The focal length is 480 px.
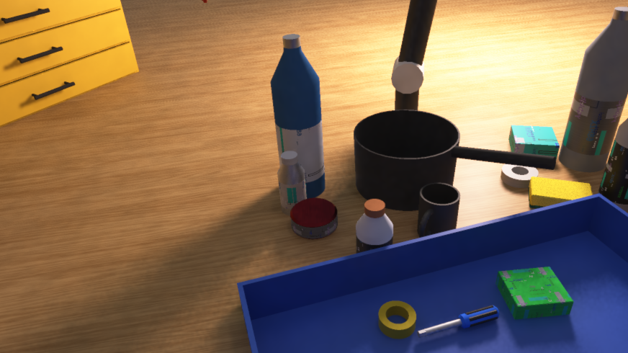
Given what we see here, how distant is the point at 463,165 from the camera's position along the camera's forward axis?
102.7 centimetres

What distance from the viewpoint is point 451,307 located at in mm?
704

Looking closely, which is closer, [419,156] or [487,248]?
[487,248]

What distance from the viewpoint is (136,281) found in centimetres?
79.1

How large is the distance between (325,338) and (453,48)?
1262 millimetres

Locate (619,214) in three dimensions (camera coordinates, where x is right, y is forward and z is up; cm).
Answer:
(47.6, 75.3, -5.9)

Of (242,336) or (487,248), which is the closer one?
(242,336)

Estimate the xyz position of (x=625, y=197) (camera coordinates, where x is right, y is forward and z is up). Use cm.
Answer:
(54.8, 85.2, -3.6)

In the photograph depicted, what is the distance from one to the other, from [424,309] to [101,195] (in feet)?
2.282

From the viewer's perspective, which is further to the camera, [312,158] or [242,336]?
[312,158]

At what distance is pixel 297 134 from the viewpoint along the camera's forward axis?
0.875m

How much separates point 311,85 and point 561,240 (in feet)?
1.626

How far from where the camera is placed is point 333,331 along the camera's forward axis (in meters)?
0.681

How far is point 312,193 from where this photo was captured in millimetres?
952

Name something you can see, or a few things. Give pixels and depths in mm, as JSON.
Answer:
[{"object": "mug", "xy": [437, 212], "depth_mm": 791}, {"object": "box", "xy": [534, 293], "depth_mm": 682}, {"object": "bottle", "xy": [600, 95], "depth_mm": 893}]

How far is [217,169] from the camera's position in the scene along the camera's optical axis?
1.070m

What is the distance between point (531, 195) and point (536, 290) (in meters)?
0.250

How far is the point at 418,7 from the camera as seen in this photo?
99.5 centimetres
